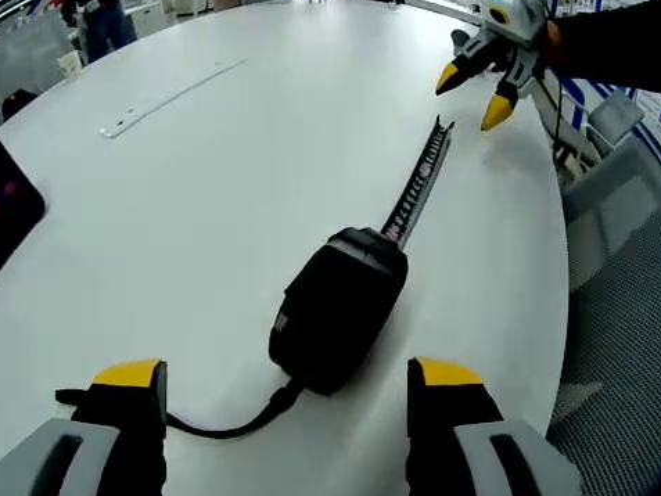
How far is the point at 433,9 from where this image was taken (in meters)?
2.340

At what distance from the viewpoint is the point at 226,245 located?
9.08 inches

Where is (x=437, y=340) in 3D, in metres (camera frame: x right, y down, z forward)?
(0.080, 0.068, 0.201)

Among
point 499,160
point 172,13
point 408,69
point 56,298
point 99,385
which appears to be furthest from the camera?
point 172,13

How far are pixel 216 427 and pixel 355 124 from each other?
350 mm

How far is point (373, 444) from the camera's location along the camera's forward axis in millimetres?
152

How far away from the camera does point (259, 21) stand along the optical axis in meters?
0.717

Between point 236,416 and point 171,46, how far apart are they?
84.9 centimetres

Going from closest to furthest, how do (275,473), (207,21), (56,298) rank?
1. (275,473)
2. (56,298)
3. (207,21)

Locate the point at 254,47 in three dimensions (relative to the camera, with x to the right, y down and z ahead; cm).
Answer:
(-16.0, -44.7, 53.1)

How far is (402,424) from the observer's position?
0.527 feet

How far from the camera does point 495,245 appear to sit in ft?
0.840

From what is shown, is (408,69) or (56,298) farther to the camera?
(408,69)

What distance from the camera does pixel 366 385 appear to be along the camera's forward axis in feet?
0.574

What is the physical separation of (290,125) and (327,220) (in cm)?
15.7

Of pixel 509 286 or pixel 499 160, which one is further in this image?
pixel 499 160

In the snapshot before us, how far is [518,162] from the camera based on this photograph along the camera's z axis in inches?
13.58

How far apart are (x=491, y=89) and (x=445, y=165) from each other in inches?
14.77

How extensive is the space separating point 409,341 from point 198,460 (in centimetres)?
16.1

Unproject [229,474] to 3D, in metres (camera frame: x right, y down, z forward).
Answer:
(-0.055, 0.138, 0.130)

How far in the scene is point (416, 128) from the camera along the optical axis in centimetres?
35.8

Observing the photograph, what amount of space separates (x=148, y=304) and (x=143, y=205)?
0.363ft

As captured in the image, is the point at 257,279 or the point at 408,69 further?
the point at 408,69
